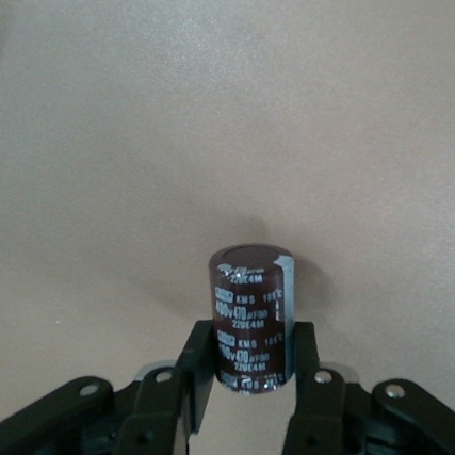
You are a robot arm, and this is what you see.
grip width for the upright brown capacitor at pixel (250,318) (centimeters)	2.8
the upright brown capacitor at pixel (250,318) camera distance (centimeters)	13.5
